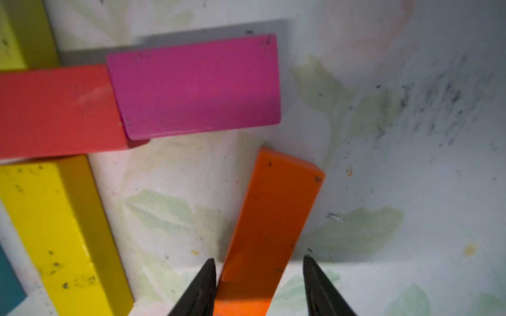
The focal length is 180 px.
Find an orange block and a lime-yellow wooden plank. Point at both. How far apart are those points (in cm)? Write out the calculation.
Orange block: pixel (287, 180), depth ~ 7.2 cm
Lime-yellow wooden plank: pixel (50, 198), depth ~ 7.8 cm
Gap in the image plane ~ 10.3 cm
Depth gap = 7.8 - 7.2 = 0.6 cm
Distance = sqrt(gap in the image plane**2 + depth gap**2) = sqrt(10.3**2 + 0.6**2) = 10.3 cm
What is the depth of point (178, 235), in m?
0.10
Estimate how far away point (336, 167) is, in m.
0.09
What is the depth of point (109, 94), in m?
0.07
